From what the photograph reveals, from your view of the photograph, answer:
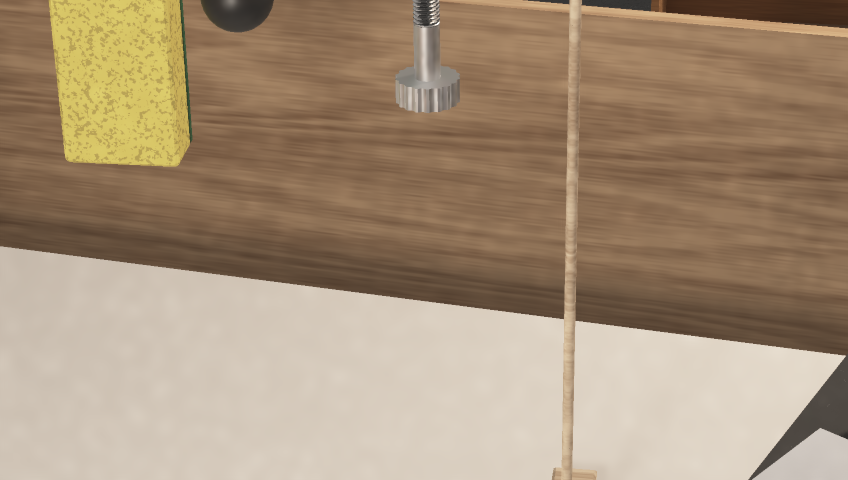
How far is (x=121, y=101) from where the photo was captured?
1.184 meters

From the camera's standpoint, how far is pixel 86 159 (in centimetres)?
120.5

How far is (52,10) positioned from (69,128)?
0.251ft

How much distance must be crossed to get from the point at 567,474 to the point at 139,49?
1.255 feet

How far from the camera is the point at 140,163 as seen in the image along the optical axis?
1202mm

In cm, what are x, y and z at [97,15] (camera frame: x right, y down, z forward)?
(-19.3, -13.3, 115.9)

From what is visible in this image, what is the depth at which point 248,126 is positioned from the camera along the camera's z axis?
1.827 m

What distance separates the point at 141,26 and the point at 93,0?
32 millimetres

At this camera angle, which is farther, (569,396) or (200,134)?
(200,134)

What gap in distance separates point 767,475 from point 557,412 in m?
0.237

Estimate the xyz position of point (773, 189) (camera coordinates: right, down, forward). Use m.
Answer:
(0.303, -0.044, 1.703)

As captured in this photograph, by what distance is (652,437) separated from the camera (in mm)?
1408

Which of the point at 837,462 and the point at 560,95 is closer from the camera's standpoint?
the point at 837,462

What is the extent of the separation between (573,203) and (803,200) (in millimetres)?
583

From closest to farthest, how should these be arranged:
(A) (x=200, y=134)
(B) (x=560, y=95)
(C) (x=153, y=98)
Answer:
(C) (x=153, y=98) → (B) (x=560, y=95) → (A) (x=200, y=134)

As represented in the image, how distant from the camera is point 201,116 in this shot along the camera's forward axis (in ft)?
6.026

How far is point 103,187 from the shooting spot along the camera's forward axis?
1.905 metres

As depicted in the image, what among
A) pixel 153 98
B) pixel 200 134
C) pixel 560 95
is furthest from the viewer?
pixel 200 134

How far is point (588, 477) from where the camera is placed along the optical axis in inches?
52.91

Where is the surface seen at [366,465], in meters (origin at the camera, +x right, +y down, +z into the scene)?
(-0.041, 0.159, 1.383)

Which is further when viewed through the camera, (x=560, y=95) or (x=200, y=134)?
(x=200, y=134)

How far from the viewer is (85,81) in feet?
3.873

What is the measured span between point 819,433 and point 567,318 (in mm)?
199
